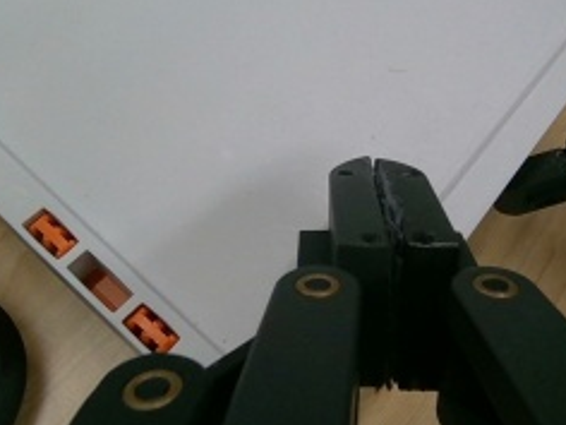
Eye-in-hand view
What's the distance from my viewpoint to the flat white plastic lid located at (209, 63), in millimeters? 121 millimeters
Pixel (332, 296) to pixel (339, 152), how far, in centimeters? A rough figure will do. 6 centimeters
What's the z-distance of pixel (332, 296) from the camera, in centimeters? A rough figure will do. 7 centimeters
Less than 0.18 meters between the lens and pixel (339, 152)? yes
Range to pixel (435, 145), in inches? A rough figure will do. 5 inches
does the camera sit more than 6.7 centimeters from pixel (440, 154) yes
